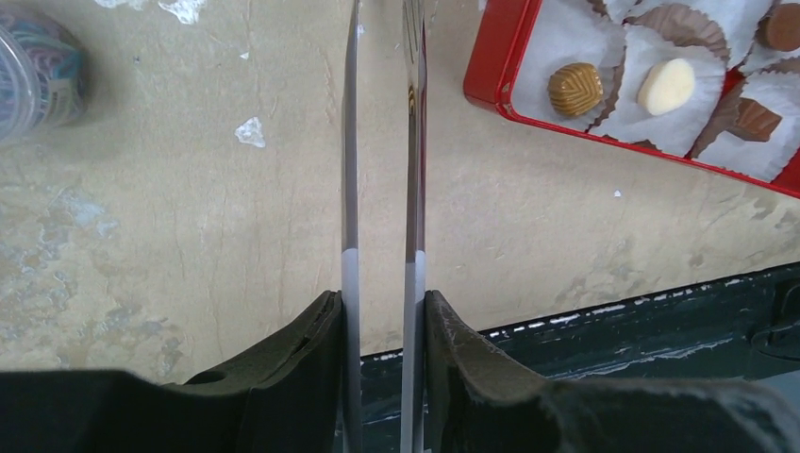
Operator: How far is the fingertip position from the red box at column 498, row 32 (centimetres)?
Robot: ~14.8 cm.
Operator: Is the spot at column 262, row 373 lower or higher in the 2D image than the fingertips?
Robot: Lower.
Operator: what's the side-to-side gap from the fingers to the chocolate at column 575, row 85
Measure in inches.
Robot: Right by 4.2 in.
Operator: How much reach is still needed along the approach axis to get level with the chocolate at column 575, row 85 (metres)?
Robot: ~0.142 m.
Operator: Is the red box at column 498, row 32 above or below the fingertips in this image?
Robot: Above.
